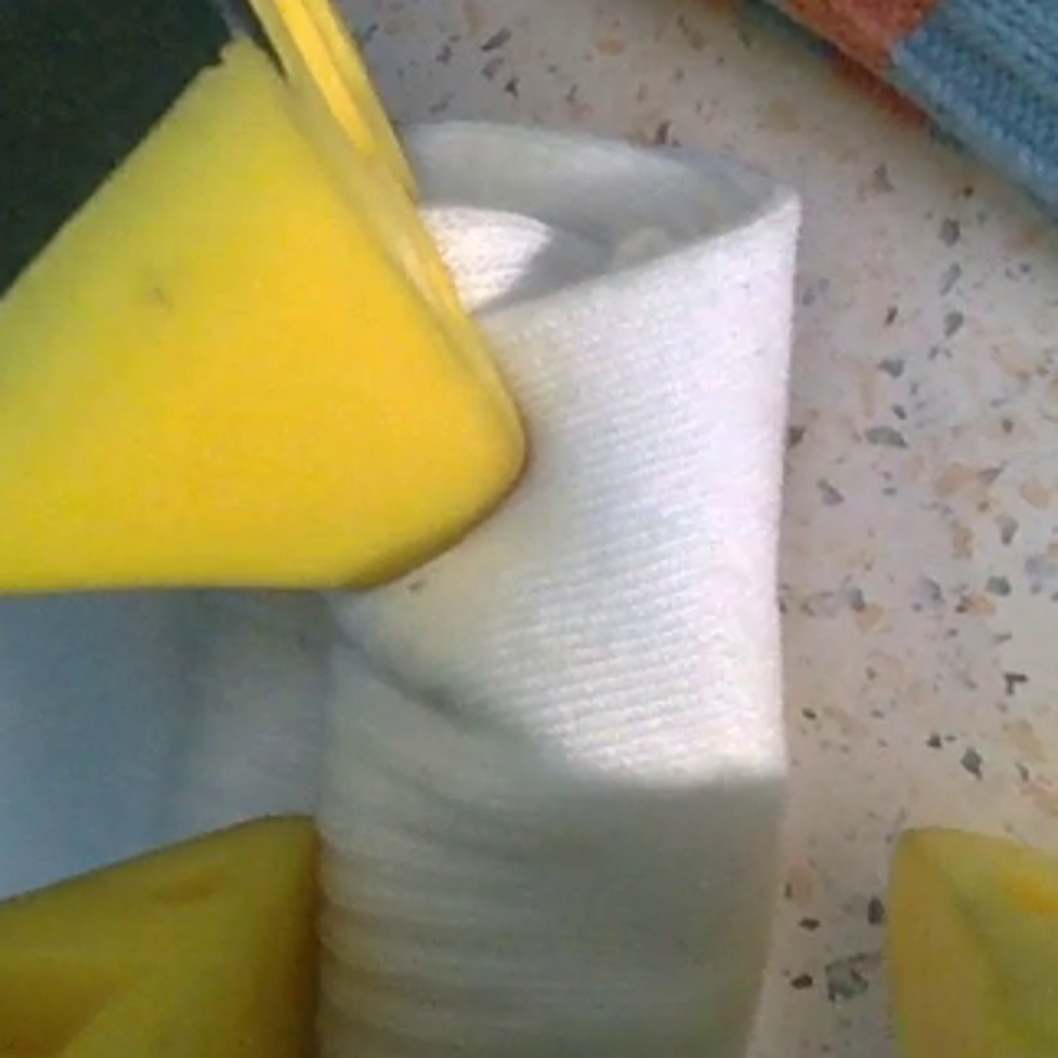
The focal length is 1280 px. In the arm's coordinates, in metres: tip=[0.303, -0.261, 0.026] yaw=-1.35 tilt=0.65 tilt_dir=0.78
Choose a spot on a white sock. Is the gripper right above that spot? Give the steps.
White sock: at (565, 728)
Spot straight below the gripper: (609, 898)
Error right in the picture ≈ 0.001 m
Error up in the picture ≈ 0.014 m
Picture right, in the arm's axes = (cos(yaw), sin(yaw)) = (cos(-1.35), sin(-1.35)) = (0.219, -0.976)
Picture up, in the arm's axes = (-sin(yaw), cos(yaw)) = (0.976, 0.219)
Move = error right × picture right + error up × picture up = 0.001 × (0.219, -0.976) + 0.014 × (0.976, 0.219) = (0.014, 0.002) m
Goal = tip + move = (0.303, -0.261) + (0.014, 0.002) = (0.317, -0.259) m
Length of the move = √(0.014² + 0.002²) = 0.014 m
Lined up (within 0.02 m)? 0.014 < 0.02, so yes
